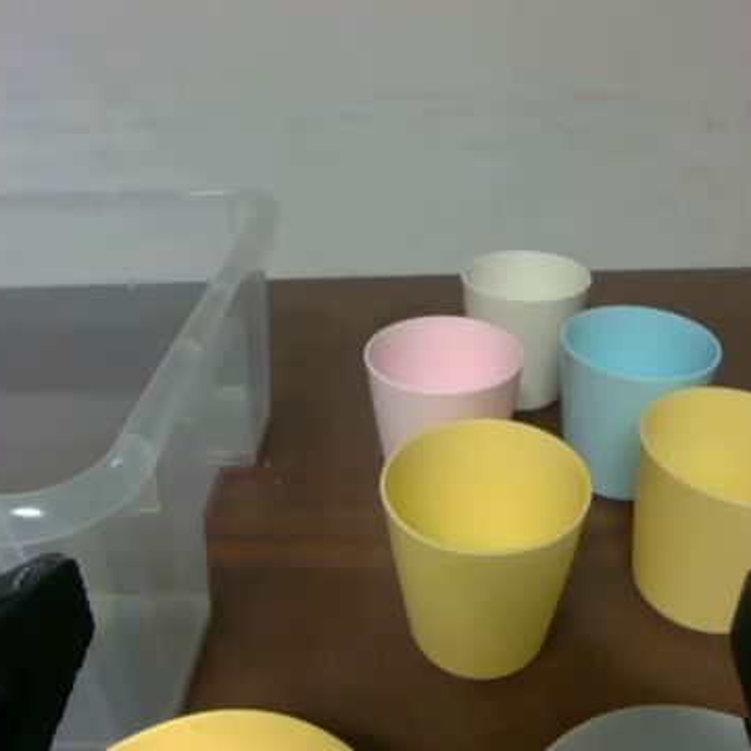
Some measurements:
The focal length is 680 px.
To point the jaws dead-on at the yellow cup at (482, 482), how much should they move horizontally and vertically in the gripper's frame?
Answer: right 3.3cm and down 8.8cm
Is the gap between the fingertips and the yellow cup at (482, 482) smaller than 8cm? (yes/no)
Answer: no
